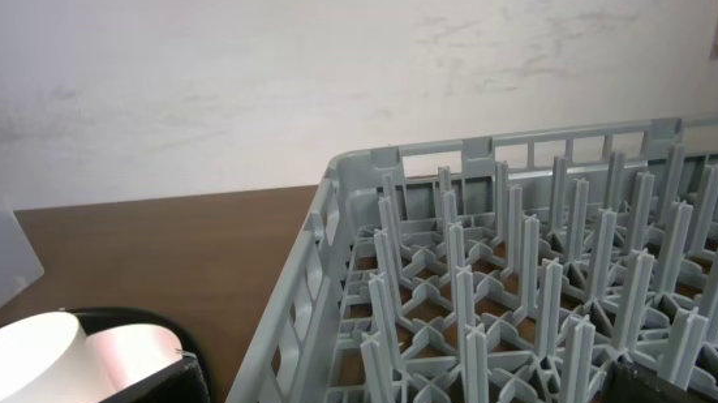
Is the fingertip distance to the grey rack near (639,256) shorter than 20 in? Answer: Yep
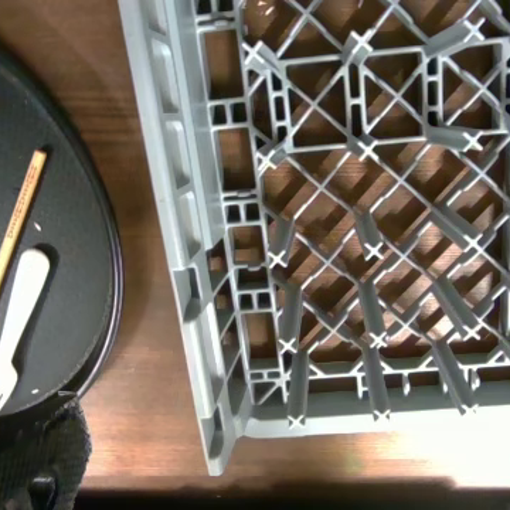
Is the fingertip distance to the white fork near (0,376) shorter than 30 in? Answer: Yep
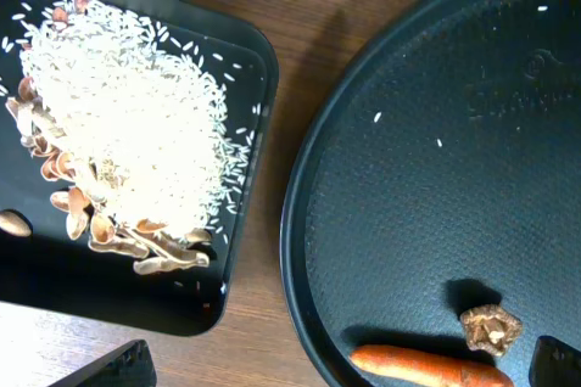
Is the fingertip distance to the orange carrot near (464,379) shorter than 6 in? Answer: Nope
